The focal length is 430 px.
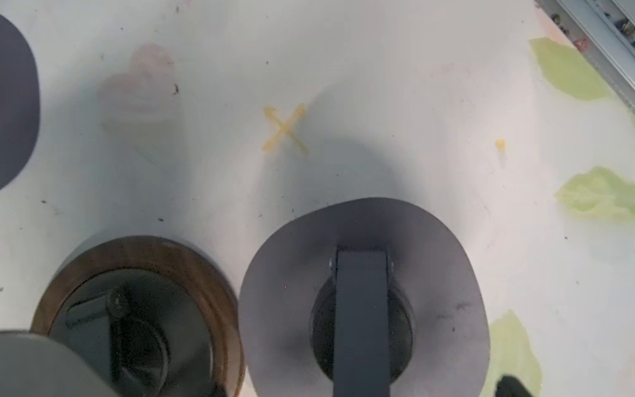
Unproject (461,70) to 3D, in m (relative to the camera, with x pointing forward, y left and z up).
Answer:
(0.184, -0.065, 0.054)

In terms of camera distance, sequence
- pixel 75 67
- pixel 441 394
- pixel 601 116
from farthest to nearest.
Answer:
pixel 75 67 > pixel 601 116 > pixel 441 394

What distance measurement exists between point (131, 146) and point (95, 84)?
0.03 meters

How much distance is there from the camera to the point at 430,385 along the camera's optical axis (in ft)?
0.47

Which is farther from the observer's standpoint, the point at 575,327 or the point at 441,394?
the point at 575,327

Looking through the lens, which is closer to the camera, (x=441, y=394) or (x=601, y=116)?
(x=441, y=394)

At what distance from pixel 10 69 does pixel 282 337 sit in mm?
169

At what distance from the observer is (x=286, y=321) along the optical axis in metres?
0.15

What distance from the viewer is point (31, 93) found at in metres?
0.20

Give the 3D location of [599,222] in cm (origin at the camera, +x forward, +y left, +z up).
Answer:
(18.3, -12.6, -1.0)

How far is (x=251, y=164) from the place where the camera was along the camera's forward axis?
0.20m

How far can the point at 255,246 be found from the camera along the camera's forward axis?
0.651 feet

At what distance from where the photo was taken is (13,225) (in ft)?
0.69

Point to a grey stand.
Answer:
(362,285)

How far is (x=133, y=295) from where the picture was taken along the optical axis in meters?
0.19

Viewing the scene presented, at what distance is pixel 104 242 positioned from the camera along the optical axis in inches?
7.84

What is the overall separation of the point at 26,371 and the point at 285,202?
4.12 inches

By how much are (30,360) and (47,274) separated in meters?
0.11
